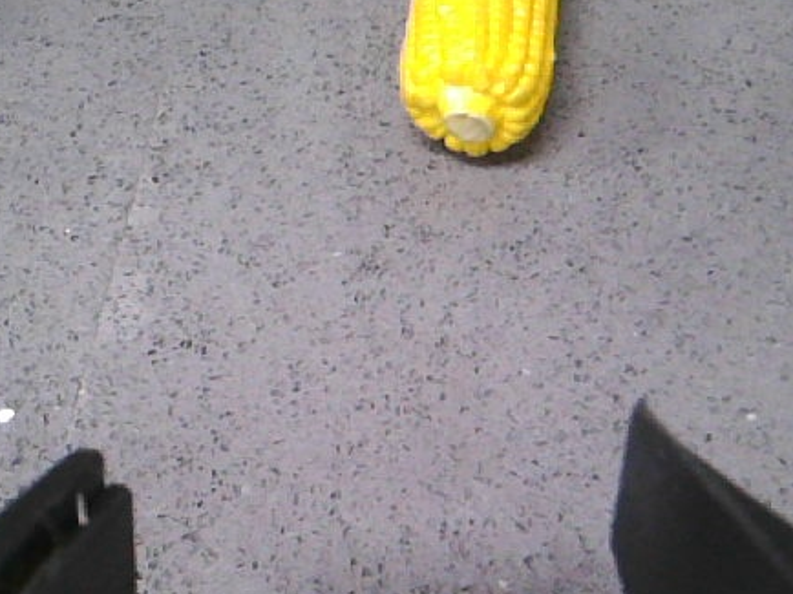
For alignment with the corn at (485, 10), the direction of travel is right.
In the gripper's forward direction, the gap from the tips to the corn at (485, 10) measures 8 in.
